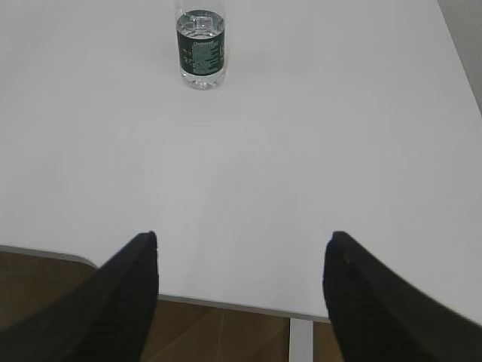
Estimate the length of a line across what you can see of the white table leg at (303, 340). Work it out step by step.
Physical size ≈ 5.4 cm
Edge pixels: (290, 340), (312, 340)
Size in the image = 312 - 290 = 22 px
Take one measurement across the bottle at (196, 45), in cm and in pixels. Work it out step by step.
Physical size ≈ 5.6 cm
Edge pixels: (178, 45), (224, 45)
Size in the image = 224 - 178 = 46 px
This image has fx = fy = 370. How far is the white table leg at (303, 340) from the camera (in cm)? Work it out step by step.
Depth = focal length × physical size / size in the image = 370 × 5.4 / 22 = 90.8 cm
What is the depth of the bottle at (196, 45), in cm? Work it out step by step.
Depth = focal length × physical size / size in the image = 370 × 5.6 / 46 = 45.0 cm
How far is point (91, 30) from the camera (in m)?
0.55
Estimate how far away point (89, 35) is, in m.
0.54
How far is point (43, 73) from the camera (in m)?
0.49
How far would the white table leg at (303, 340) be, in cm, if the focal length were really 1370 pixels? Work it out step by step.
Depth = focal length × physical size / size in the image = 1370 × 5.4 / 22 = 336.3 cm
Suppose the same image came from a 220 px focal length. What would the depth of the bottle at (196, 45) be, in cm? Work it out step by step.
Depth = focal length × physical size / size in the image = 220 × 5.6 / 46 = 26.8 cm
